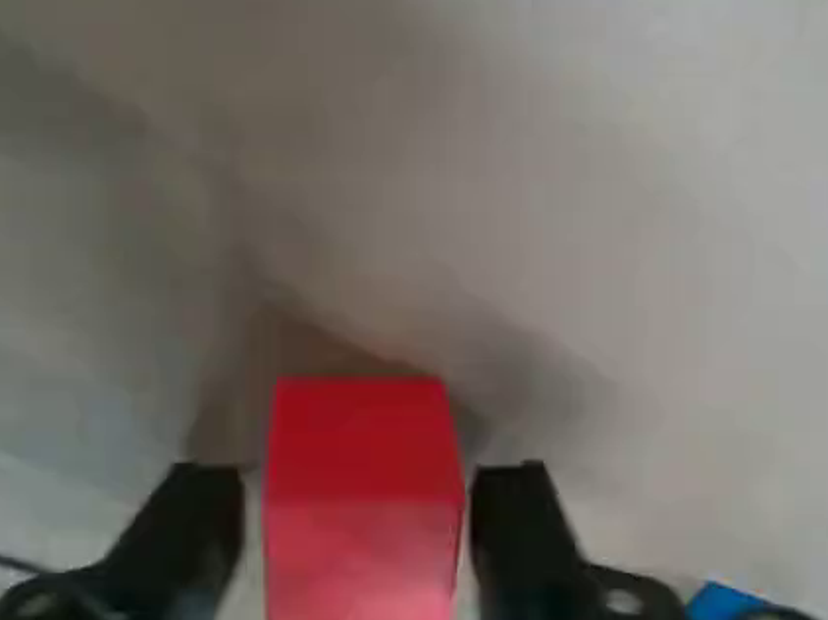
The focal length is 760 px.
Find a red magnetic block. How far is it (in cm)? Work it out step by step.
Position in the image: (365, 477)
Opposite edges: (263, 507), (462, 507)
Span in the image = 462 − 263 = 199 px
True span ≈ 3.3 cm
Distance = focal length × true span ÷ span in the image = 760 × 3.3 ÷ 199 = 12.6 cm
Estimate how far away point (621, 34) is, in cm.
13.2
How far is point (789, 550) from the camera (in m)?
0.196
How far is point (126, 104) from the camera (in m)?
0.130
